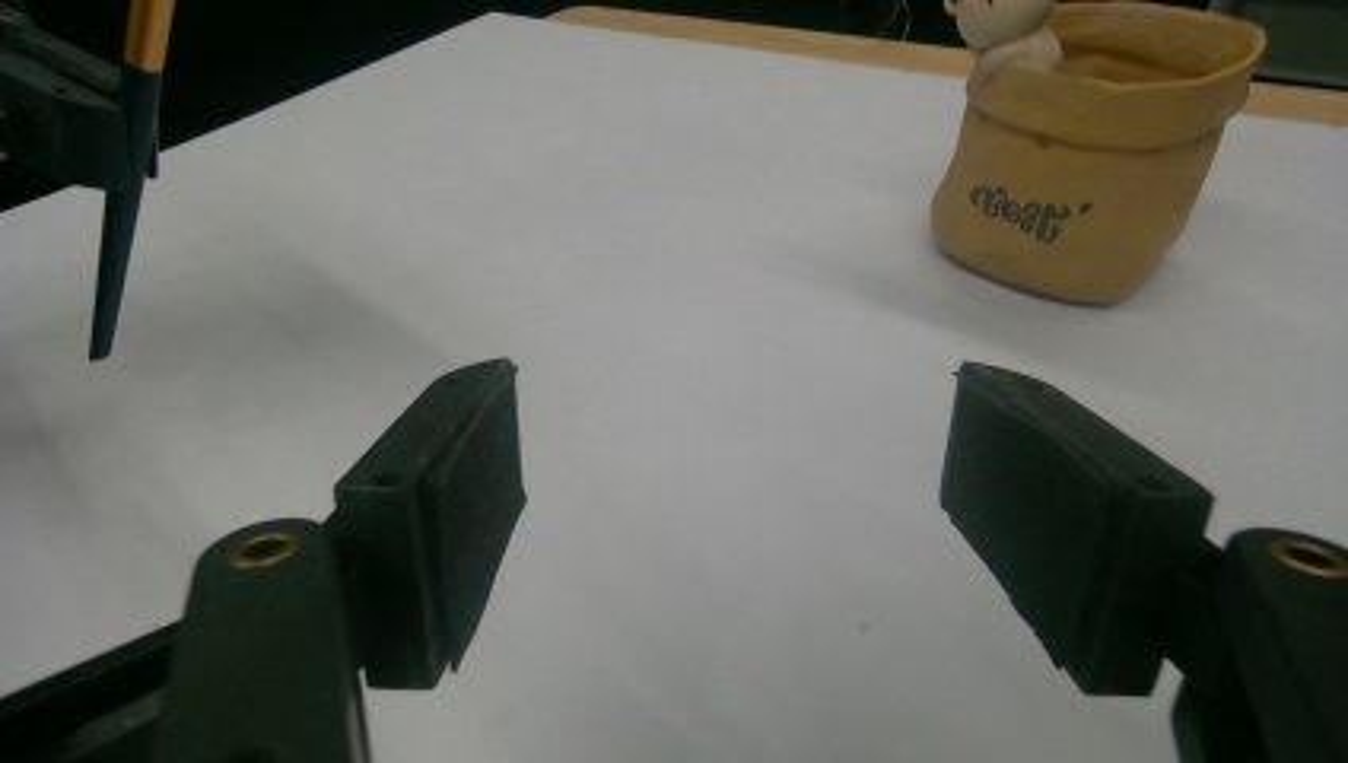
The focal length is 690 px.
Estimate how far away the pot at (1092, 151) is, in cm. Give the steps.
Physical span ≈ 7.4 cm
Opposite edges: (968, 100), (1203, 179)
Span in the image = √((1203 - 968)² + (179 - 100)²) = 248 px
Distance from the camera = focal length × physical span / span in the image = 690 × 7.4 / 248 = 20.6 cm
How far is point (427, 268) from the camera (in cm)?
31.5
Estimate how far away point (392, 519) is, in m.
0.069
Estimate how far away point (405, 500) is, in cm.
6.8
